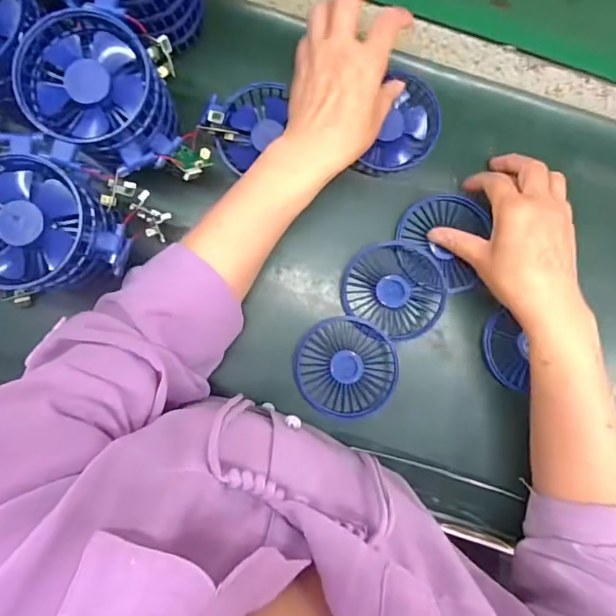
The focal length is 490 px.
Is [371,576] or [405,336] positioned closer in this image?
[371,576]

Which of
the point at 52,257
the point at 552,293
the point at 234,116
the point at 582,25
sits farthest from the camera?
the point at 582,25

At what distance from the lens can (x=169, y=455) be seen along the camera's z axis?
25.4cm

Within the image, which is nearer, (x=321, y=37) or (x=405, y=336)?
(x=321, y=37)

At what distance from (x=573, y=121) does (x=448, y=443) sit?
1.030ft

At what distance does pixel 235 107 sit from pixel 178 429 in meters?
0.285

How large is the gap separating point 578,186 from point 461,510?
31.6 centimetres

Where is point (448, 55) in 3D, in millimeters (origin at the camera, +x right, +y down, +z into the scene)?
(131, -239, 443)

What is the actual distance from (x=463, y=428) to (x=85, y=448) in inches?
12.90

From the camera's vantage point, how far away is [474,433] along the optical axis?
45.0 cm

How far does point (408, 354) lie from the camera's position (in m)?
0.452

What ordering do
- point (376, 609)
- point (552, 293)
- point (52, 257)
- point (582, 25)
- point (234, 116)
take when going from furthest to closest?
1. point (582, 25)
2. point (234, 116)
3. point (552, 293)
4. point (52, 257)
5. point (376, 609)

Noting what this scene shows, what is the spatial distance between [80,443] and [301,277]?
0.251 metres

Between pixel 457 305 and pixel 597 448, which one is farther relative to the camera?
pixel 457 305

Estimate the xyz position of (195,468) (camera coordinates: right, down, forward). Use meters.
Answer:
(-0.058, 0.080, 0.256)

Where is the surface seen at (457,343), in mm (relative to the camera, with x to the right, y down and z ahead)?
(134, 30, 451)

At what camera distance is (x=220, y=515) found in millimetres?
242

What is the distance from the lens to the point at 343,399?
0.449 metres

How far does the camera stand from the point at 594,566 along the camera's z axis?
1.174ft

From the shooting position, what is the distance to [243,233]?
35.4 centimetres

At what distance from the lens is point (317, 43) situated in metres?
0.359

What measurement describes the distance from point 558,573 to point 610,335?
225mm

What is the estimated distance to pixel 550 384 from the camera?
0.376 metres
